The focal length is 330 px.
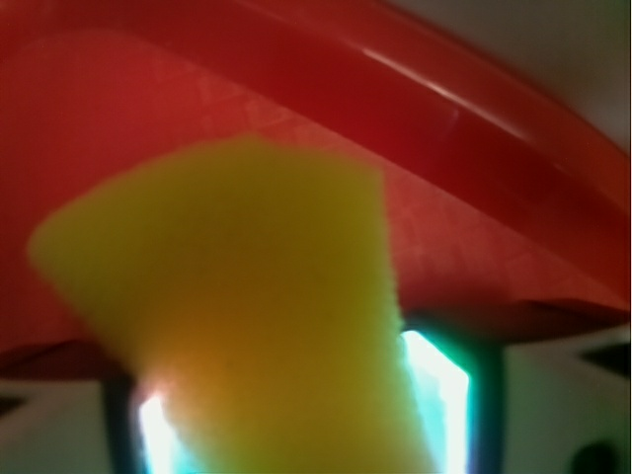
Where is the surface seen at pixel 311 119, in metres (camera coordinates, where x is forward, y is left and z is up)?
(0.067, -0.002, 0.025)

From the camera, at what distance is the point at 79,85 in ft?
0.217

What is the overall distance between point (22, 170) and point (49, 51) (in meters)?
0.027

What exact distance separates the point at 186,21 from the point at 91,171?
37 millimetres

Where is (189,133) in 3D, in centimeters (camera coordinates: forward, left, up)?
(6.6, 2.3, 2.2)

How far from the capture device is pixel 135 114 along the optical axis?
0.066m

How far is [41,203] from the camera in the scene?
2.57 inches

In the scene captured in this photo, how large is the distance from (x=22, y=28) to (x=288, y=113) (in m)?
0.064

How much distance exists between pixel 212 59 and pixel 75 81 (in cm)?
3.1

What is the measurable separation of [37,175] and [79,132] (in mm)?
13

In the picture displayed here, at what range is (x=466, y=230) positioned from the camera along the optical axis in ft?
0.223

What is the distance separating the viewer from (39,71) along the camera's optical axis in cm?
6.5

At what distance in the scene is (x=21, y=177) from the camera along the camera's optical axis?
65 mm

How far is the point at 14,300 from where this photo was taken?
6.5 centimetres

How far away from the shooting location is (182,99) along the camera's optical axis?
0.067 meters

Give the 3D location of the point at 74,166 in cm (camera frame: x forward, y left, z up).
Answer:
(6.6, 4.7, 1.6)

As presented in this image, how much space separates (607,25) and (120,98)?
10.1 cm

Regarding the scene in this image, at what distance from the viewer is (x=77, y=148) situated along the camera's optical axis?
0.066 meters
